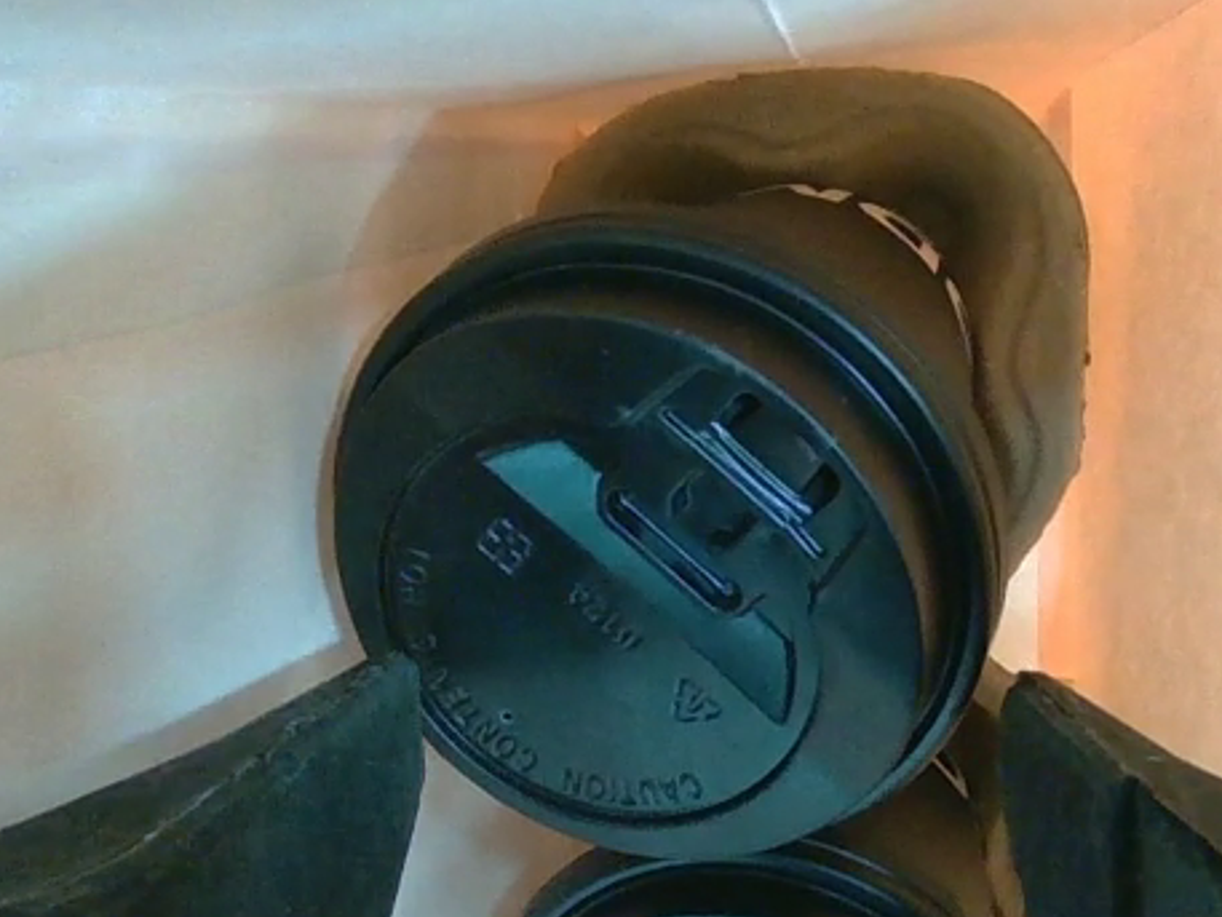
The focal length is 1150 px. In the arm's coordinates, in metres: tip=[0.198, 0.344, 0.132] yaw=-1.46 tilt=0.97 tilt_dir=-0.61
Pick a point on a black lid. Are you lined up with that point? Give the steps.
Black lid: at (675, 562)
Where the gripper would land if lowered straight down: (707, 682)
Error right in the image ≈ -0.015 m
Error up in the image ≈ 0.021 m
Image right, in the arm's axes = (cos(yaw), sin(yaw)) = (cos(-1.46), sin(-1.46)) = (0.111, -0.994)
Image up, in the arm's axes = (-sin(yaw), cos(yaw)) = (0.994, 0.111)
Move = error right · image right + error up · image up = -0.015 · (0.111, -0.994) + 0.021 · (0.994, 0.111) = (0.019, 0.017) m
Target = tip + move = (0.198, 0.344) + (0.019, 0.017) = (0.217, 0.361) m
Length of the move = √(0.019² + 0.017²) = 0.025 m
Lined up (within 0.02 m)? 0.025 ≥ 0.02, so no
